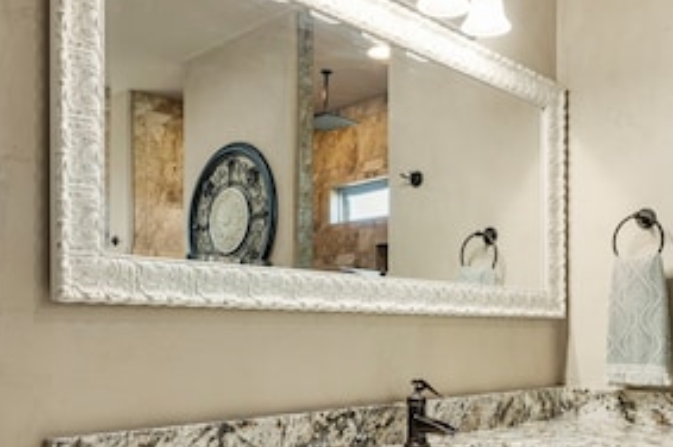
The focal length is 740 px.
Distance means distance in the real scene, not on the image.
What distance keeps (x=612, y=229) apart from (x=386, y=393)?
39.2 inches

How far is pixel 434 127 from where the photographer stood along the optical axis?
217cm

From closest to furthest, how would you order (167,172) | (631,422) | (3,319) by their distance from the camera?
(3,319), (167,172), (631,422)

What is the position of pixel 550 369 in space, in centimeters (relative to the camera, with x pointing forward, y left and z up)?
(239, -72, -49)

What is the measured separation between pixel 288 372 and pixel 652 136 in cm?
139

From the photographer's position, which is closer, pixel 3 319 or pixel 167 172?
pixel 3 319

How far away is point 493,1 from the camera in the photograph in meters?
2.18

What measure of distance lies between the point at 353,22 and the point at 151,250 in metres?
0.81

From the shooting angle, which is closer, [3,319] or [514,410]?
[3,319]

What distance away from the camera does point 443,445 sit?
5.99ft

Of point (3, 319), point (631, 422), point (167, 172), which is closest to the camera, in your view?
point (3, 319)

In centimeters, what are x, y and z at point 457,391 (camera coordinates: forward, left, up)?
(207, -35, -49)

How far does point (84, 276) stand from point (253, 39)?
68cm

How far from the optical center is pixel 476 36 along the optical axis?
2226mm

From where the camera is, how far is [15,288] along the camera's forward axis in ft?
4.35

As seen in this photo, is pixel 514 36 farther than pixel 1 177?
Yes

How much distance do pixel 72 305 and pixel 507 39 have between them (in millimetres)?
1631

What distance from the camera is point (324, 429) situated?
167cm

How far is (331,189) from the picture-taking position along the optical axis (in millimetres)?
1854

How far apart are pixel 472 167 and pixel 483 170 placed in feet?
0.19

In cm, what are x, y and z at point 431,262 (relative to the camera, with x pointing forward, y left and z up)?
(207, -27, -11)

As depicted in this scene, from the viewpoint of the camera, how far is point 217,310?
5.16ft

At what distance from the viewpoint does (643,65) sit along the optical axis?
234 cm
